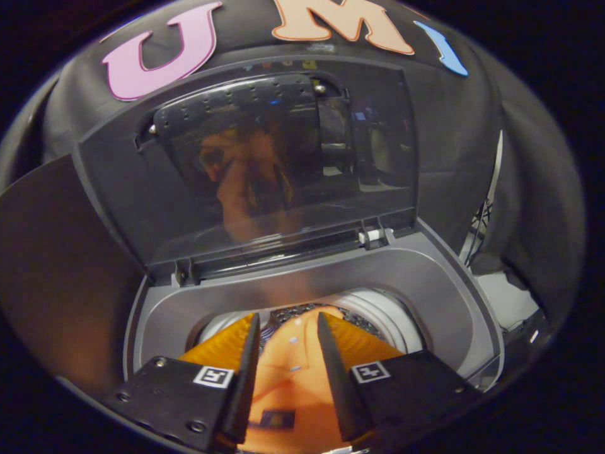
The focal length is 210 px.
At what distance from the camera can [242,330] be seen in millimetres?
113

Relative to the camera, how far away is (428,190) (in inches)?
19.53

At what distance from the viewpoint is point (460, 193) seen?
0.53m

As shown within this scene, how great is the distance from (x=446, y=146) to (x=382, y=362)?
59.1cm

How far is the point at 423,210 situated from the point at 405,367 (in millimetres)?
594

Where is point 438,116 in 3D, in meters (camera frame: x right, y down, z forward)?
(0.344, -0.320, 0.356)

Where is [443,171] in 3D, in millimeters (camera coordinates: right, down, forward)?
(399, -182, 465)

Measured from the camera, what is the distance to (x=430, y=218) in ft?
1.86

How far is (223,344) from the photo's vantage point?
92 millimetres

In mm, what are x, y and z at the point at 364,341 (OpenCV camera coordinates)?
(37, 74, 97)

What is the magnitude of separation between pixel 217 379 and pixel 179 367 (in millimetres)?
19

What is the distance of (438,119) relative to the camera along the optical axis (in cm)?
36.2

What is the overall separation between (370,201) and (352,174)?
5.1cm

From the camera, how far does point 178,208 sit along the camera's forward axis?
22.1 centimetres

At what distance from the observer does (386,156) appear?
0.743ft

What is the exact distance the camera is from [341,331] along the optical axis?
0.11m

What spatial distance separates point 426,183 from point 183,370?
0.61 m
